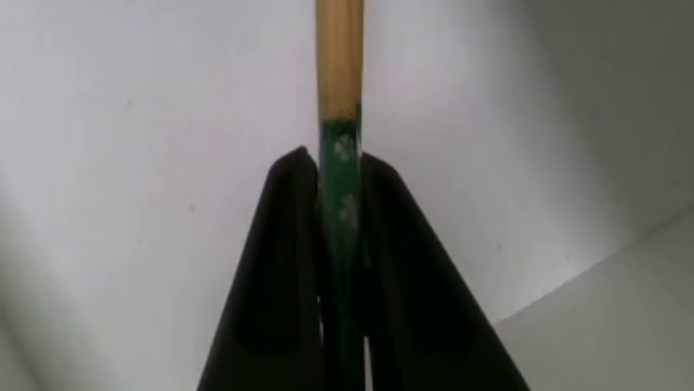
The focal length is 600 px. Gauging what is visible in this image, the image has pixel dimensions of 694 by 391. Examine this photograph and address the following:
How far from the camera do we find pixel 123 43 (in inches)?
10.08

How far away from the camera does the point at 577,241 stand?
0.300 meters

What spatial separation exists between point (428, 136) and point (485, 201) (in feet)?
0.135

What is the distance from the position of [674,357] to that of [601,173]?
11.4 cm

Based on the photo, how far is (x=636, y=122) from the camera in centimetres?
30.4

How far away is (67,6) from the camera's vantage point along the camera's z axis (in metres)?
0.251

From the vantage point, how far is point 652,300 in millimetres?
247

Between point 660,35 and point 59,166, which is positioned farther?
point 660,35

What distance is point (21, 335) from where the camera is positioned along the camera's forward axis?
25.1cm

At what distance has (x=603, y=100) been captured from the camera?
11.85 inches

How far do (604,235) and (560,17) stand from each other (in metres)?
0.108

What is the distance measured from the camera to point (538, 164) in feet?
0.970

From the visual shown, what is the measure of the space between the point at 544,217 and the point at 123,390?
0.212 m

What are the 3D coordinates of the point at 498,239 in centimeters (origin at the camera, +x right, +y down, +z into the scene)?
(7.1, 2.1, 29.3)

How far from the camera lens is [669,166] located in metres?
0.308

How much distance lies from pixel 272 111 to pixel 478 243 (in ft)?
0.379

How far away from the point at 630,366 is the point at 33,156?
0.248m

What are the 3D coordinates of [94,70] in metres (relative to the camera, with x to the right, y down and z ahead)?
(-0.112, -0.055, 0.254)

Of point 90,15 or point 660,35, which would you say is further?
point 660,35

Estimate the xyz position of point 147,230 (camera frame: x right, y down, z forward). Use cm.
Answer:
(-9.0, 1.6, 26.0)
